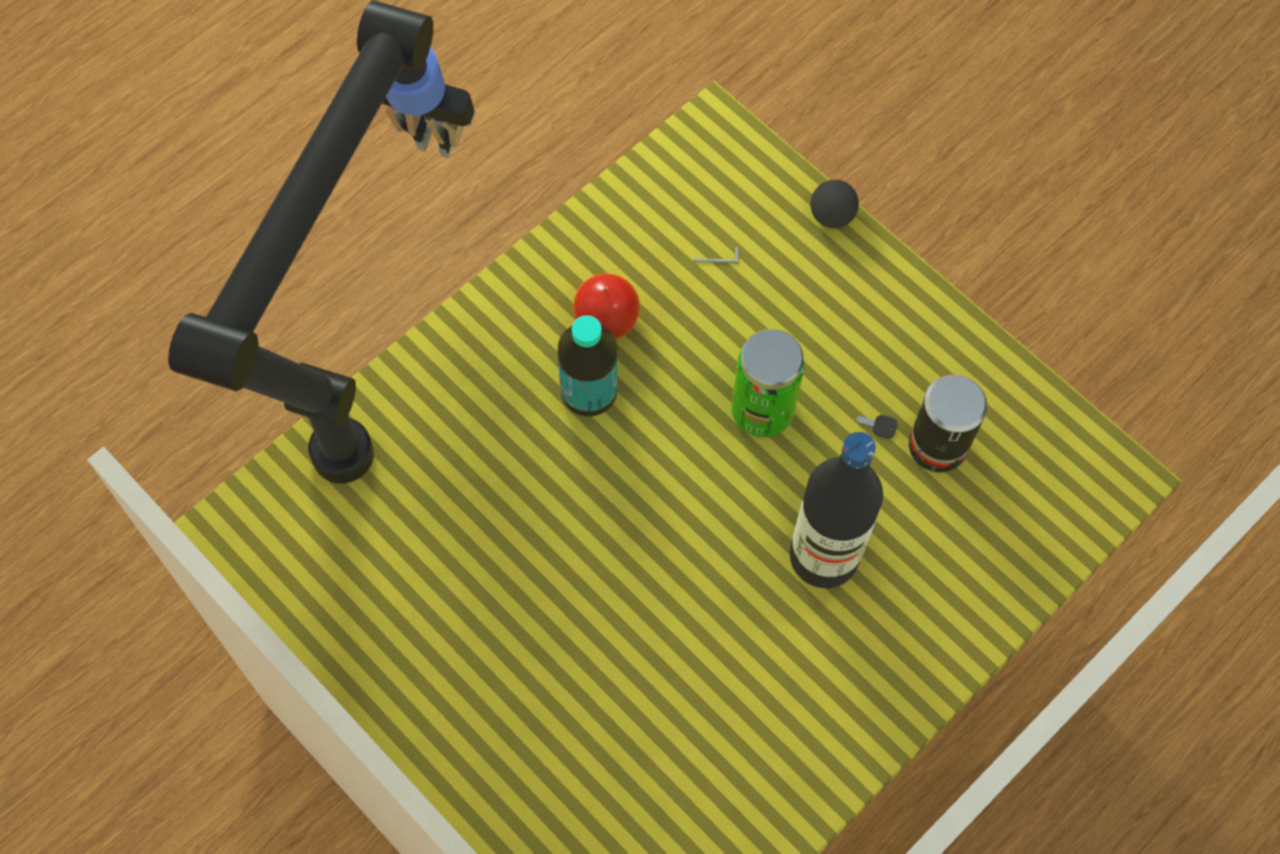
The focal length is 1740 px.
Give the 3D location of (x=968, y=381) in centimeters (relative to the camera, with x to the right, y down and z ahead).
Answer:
(34.6, -4.8, 183.4)

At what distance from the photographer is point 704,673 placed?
183.0 cm

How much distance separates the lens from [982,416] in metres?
1.820

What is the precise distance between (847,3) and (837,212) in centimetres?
117.4

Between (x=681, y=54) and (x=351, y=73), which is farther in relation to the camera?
(x=681, y=54)

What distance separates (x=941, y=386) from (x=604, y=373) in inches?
14.02

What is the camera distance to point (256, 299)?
1.468 m

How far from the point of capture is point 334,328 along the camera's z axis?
2.792 m

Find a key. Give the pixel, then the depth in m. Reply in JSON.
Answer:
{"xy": [881, 425], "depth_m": 1.942}

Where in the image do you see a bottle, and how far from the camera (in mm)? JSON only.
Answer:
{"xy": [588, 367], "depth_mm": 1843}

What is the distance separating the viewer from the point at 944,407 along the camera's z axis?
1822 millimetres

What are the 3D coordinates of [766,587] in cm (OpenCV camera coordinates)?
(13.6, 17.2, 186.9)

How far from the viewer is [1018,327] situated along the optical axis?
9.204ft

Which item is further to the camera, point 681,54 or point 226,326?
point 681,54

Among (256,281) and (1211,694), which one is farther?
(1211,694)

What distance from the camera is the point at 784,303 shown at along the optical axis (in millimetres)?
2006

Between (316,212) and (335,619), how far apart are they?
50.9cm

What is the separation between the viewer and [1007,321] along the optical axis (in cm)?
281.0

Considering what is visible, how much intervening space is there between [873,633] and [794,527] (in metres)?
0.144
